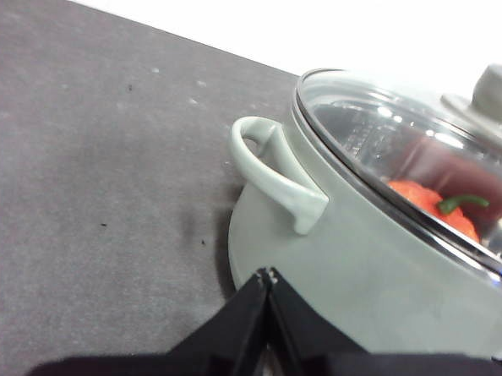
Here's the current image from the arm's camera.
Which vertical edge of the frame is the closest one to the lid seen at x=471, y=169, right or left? Right
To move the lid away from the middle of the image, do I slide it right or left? Right
